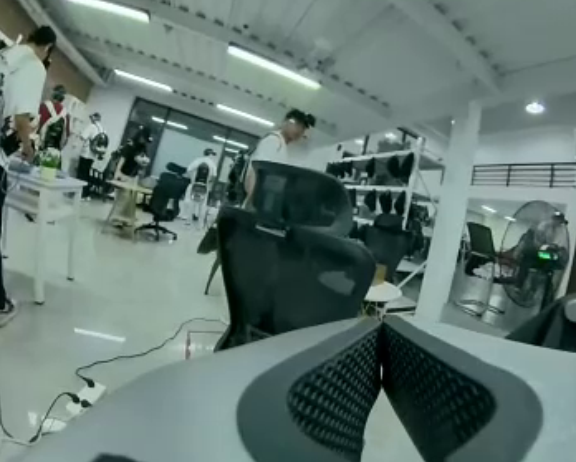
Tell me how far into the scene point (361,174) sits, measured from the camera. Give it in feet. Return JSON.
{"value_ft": 11.1}
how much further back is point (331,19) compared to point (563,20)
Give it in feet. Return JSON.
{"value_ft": 4.3}
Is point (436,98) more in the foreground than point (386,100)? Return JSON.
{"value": true}
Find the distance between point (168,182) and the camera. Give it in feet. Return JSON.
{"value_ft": 12.6}
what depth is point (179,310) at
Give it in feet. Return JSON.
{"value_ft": 7.1}
